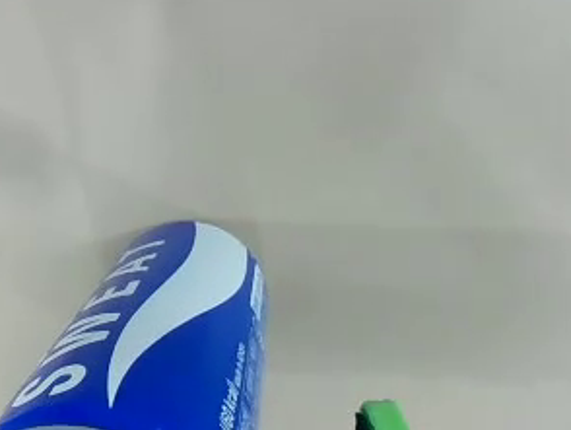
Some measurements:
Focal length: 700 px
Measured point to point, the surface at 420,117 and the surface at 57,170 are 0.117 m apart.
Comparing how far the surface at 28,322 and the surface at 251,413 are from the camera, the nearer is the surface at 251,413.
The z-distance from the camera to the surface at 296,345 is 0.235 m.
The estimated distance from the surface at 251,413 to the surface at 41,187 is 0.120 m.
Going straight from the surface at 28,322 to the surface at 16,109 covers 0.074 m.
The surface at 57,170 sits 0.220 m from the camera.
